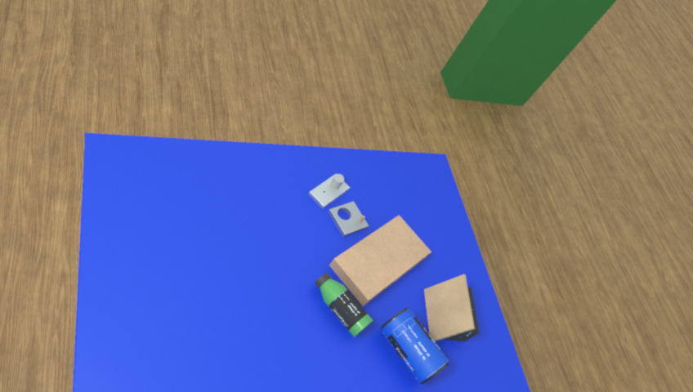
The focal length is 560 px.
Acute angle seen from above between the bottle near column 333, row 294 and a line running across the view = 46 deg
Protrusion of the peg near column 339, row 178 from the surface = 3 centimeters
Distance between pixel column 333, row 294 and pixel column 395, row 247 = 19 centimeters
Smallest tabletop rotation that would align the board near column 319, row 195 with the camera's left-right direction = 47 deg
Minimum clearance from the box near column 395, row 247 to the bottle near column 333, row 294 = 2 centimeters
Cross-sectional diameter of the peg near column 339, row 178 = 2 centimeters
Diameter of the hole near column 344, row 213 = 3 centimeters
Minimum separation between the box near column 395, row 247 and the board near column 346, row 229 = 2 centimeters
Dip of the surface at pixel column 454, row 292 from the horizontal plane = 63 deg
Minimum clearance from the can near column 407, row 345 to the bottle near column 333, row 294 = 2 centimeters
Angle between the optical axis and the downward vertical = 40 deg
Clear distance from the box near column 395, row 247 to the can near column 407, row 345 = 5 centimeters
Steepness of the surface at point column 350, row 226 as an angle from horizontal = 0 deg
